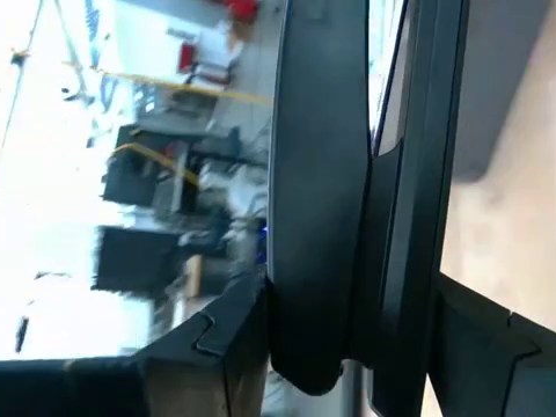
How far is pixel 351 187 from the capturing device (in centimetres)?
8.7

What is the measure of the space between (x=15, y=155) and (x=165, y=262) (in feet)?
5.068

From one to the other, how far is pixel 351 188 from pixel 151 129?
3.130 meters

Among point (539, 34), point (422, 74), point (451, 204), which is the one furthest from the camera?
point (451, 204)

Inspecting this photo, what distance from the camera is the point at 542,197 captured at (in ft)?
0.861

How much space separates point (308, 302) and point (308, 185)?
28mm

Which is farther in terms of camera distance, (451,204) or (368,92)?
(451,204)

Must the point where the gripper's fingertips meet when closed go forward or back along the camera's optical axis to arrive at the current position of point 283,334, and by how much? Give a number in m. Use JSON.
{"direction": "back", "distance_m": 0.019}

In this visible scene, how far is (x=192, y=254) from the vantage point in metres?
2.792

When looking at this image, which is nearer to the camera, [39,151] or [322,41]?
[322,41]

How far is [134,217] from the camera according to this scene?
3.083 m

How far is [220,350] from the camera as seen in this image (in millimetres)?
62

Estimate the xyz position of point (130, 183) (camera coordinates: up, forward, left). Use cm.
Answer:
(18.6, 289.8, 110.2)

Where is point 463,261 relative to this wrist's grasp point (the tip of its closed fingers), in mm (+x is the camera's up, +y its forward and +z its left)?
(-27, 217, -149)

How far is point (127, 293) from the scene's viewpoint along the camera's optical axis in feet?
9.542

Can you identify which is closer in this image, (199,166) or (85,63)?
(199,166)

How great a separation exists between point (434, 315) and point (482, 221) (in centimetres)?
26.9

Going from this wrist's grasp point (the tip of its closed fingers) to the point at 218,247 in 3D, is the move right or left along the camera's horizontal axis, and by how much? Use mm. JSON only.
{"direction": "left", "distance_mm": 445}

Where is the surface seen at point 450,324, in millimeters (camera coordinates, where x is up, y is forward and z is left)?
(-25, 78, -37)

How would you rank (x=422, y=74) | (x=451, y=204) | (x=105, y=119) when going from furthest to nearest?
(x=105, y=119) > (x=451, y=204) > (x=422, y=74)

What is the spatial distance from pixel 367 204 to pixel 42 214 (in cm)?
353.4

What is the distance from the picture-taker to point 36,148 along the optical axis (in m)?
3.165

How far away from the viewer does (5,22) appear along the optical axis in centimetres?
320.7

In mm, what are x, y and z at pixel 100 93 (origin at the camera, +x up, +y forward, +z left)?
(1003, 3379, 1542)

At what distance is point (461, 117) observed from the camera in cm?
29.1

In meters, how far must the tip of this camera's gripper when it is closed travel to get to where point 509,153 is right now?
0.265

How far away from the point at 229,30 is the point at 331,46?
13.289 ft
